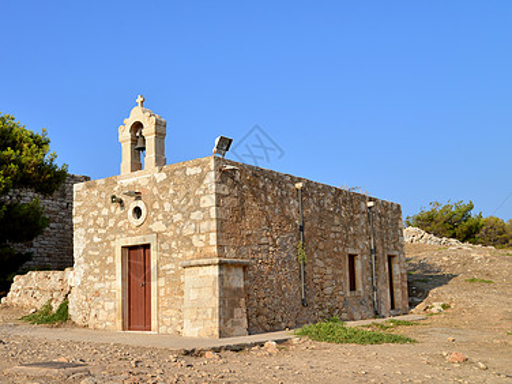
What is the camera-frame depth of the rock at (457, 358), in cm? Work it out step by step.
Opposite edges: (447, 357), (467, 358)
Real span across the view ~ 27.8 cm
Apparent span = sqrt((467 - 447)**2 + (358 - 357)**2) = 20 px
Focal length ~ 550 px
Distance from the camera = focal length * real span / apparent span = 550 * 27.8 / 20 = 764.5 cm
